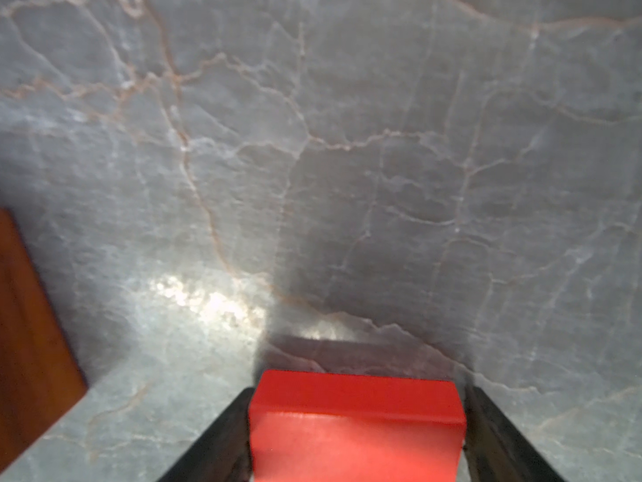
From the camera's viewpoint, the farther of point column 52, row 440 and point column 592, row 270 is point column 52, row 440.
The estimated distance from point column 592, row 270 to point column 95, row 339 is 0.145 m.
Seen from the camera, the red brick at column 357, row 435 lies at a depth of 0.079 m.
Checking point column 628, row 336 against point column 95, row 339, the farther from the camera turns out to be point column 95, row 339.
